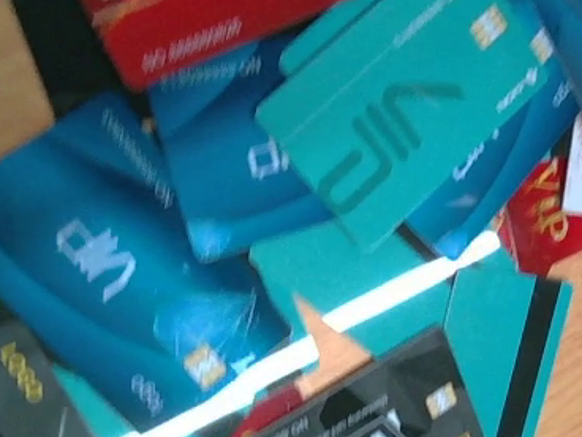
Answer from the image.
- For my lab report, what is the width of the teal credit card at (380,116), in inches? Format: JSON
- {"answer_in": 2}
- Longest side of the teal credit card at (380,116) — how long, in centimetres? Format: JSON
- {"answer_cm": 9}
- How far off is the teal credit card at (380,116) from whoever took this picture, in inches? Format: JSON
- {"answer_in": 7}
